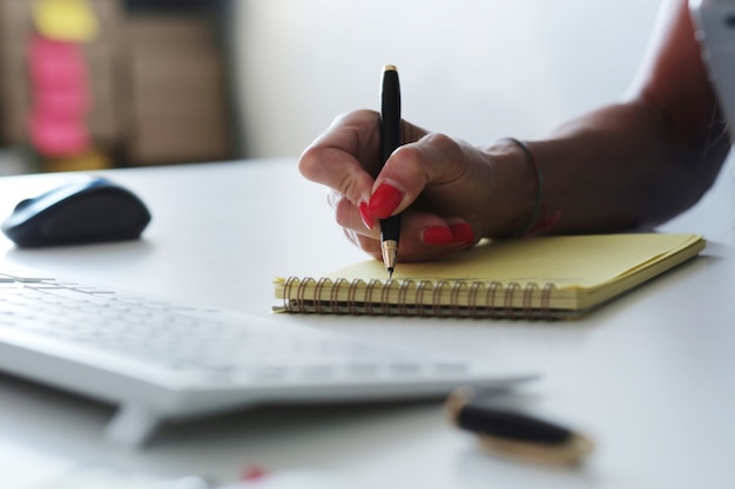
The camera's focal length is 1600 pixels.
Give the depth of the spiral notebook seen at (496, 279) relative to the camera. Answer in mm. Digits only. 819
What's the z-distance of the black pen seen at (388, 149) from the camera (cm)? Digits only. 91.3
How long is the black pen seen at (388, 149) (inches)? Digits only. 4.8
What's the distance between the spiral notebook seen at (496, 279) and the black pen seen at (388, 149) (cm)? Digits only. 13.0
